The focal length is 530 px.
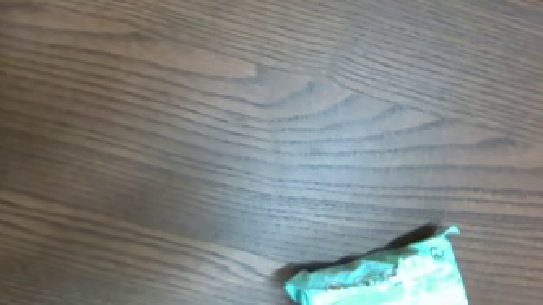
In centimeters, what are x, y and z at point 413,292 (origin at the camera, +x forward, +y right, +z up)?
(34.6, 9.0, -9.0)

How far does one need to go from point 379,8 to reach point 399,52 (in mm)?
33

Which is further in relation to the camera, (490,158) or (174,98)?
(490,158)

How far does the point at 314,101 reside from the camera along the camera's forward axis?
0.361 m

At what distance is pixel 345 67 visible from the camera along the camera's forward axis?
36.5 cm

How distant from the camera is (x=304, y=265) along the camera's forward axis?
0.358 meters

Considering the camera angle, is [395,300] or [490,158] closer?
[395,300]

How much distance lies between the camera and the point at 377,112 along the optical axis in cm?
36.9

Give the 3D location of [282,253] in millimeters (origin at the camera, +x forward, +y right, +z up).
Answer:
(356, 6, -68)

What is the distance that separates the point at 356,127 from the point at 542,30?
149 mm

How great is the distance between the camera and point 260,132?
355 mm

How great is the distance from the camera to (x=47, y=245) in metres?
0.331

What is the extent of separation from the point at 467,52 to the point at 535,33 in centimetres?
5.2

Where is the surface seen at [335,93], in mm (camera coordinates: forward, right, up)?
(364, 42, 40)

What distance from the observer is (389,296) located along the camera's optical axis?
34.2 cm

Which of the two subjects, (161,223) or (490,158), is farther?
(490,158)

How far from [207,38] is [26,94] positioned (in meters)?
0.124

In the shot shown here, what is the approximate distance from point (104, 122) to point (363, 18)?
187mm

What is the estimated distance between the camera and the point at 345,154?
1.195 feet

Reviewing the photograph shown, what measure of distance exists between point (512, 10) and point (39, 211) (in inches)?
13.79

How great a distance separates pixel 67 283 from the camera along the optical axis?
1.093ft
